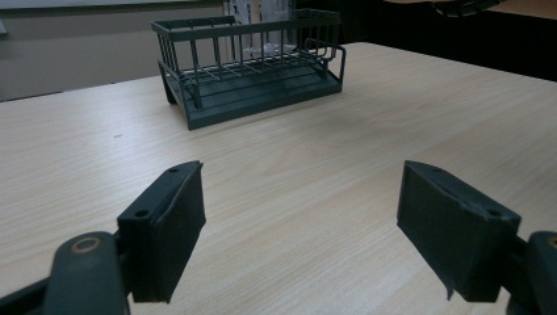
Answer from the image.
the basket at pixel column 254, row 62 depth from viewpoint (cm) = 42.7
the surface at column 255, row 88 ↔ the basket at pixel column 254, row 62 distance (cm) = 5.9
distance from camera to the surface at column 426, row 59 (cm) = 61.7
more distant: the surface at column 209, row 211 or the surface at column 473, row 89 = surface at column 473, row 89
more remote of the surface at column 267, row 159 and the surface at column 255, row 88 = surface at column 255, row 88
